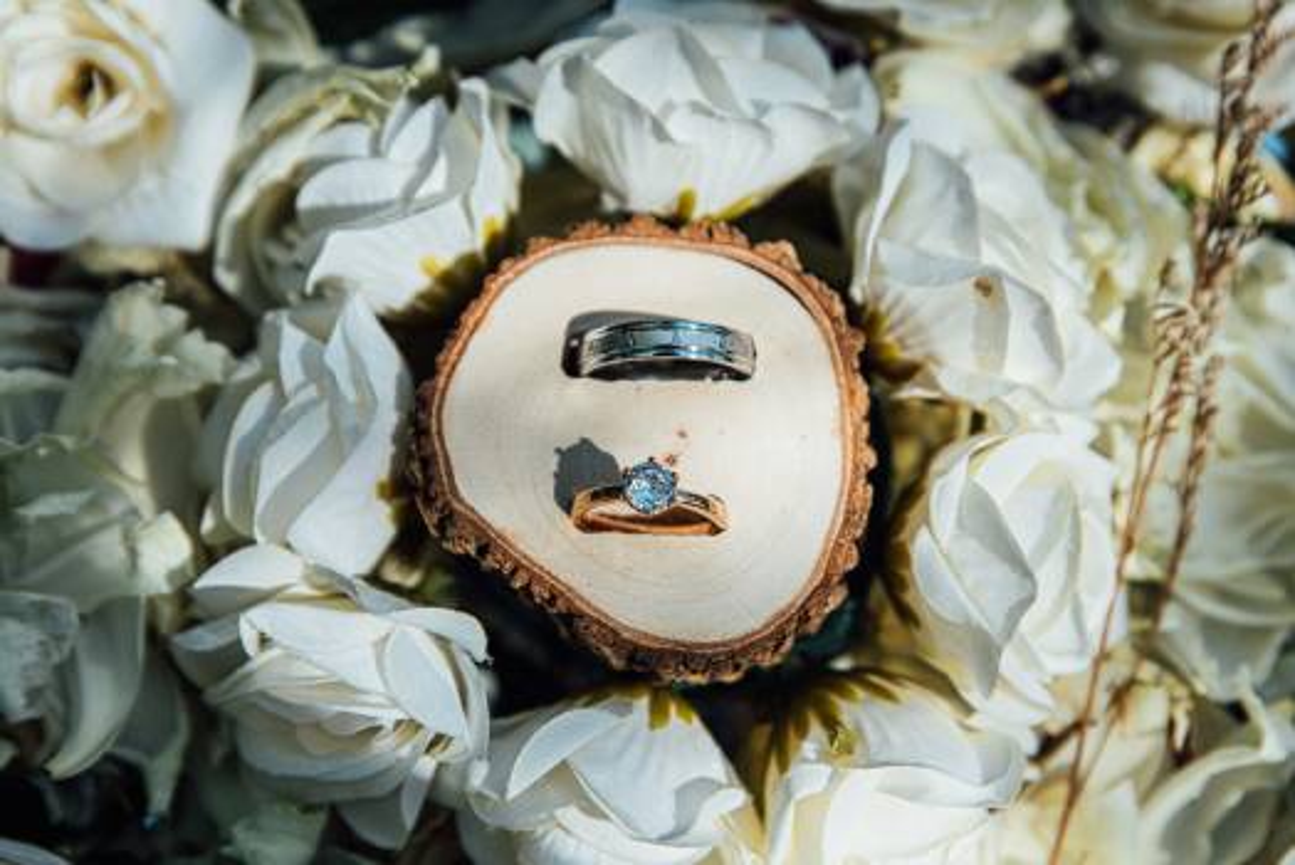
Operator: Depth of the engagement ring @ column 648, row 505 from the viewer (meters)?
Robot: 0.28
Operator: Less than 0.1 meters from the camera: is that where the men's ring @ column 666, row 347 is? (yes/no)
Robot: No
